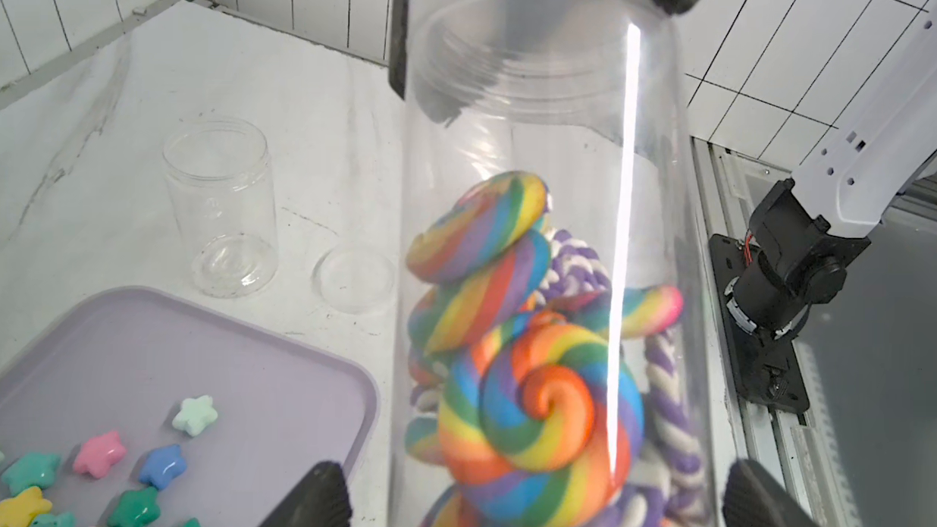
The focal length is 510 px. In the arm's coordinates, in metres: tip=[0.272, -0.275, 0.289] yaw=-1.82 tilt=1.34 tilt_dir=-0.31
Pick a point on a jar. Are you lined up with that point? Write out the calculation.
Jar: at (528, 232)
Where the gripper would land if it went straight down: (527, 484)
Error right in the picture ~ -0.012 m
Error up in the picture ~ 0.014 m
Picture right, in the arm's axes = (cos(yaw), sin(yaw)) = (cos(-1.82), sin(-1.82)) = (-0.247, -0.969)
Picture up, in the arm's axes = (-sin(yaw), cos(yaw)) = (0.969, -0.247)
Move = error right * picture right + error up * picture up = -0.012 * (-0.247, -0.969) + 0.014 * (0.969, -0.247) = (0.017, 0.008) m
Goal = tip + move = (0.272, -0.275) + (0.017, 0.008) = (0.289, -0.267) m
Distance to move = sqrt(0.017**2 + 0.008**2) = 0.019 m
Lined up (within 0.02 m)? 0.019 < 0.02, so yes
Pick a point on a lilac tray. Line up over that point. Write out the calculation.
Lilac tray: at (139, 352)
Where the gripper would land if it went straight down: (527, 484)
Error right in the picture ~ -0.205 m
Error up in the picture ~ 0.158 m
Picture right, in the arm's axes = (cos(yaw), sin(yaw)) = (cos(-1.82), sin(-1.82)) = (-0.247, -0.969)
Picture up, in the arm's axes = (-sin(yaw), cos(yaw)) = (0.969, -0.247)
Move = error right * picture right + error up * picture up = -0.205 * (-0.247, -0.969) + 0.158 * (0.969, -0.247) = (0.204, 0.160) m
Goal = tip + move = (0.272, -0.275) + (0.204, 0.160) = (0.476, -0.115) m
Distance to move = sqrt(0.204**2 + 0.160**2) = 0.259 m
Lined up before the move (within 0.02 m)? 0.259 >= 0.02, so no
